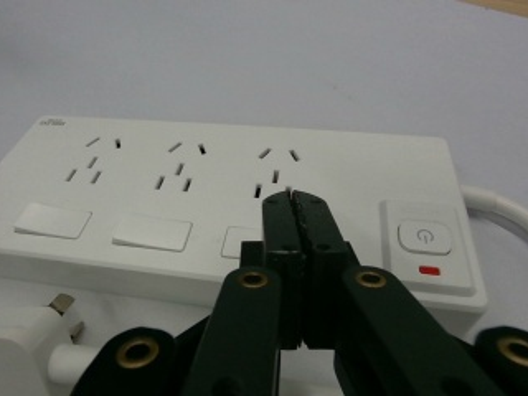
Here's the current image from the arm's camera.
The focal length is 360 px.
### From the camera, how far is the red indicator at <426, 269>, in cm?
12.0 cm

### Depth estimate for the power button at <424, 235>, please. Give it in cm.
12.9 cm

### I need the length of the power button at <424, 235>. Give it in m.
0.018 m

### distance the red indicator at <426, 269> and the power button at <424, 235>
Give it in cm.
1.5 cm

